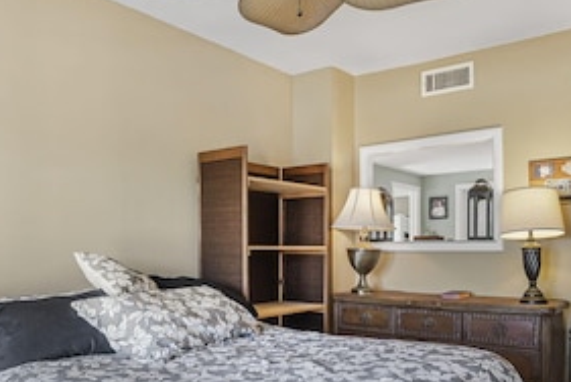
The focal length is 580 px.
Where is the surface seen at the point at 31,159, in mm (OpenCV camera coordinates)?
(-1324, -153, 3020)

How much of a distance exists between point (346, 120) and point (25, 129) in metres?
2.66

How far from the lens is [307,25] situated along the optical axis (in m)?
2.33

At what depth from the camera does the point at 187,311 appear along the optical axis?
2.61 m

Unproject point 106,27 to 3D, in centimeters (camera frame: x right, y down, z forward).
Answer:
(-105, -94, 350)

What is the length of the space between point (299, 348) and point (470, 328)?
1.70m

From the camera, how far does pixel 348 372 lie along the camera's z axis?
1.97 m

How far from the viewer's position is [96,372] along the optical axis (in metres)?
2.02

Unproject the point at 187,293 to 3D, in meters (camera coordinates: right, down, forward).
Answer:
(-0.49, 0.52, 2.86)

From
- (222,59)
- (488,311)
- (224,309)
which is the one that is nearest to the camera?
(224,309)

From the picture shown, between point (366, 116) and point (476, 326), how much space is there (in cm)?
200

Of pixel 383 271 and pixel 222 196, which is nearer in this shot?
pixel 222 196

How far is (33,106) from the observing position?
307cm

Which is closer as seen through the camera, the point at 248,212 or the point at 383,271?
the point at 248,212

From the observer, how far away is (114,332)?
7.79 ft

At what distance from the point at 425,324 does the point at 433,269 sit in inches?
27.8

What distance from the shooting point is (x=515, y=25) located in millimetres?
4005

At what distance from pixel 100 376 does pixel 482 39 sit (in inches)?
137

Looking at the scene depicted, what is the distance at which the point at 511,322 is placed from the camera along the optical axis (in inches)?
141

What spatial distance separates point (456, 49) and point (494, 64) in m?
0.29

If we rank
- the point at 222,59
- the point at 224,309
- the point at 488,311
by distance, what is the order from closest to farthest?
1. the point at 224,309
2. the point at 488,311
3. the point at 222,59

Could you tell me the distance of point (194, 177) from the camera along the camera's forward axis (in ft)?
12.9

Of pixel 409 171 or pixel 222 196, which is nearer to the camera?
pixel 222 196
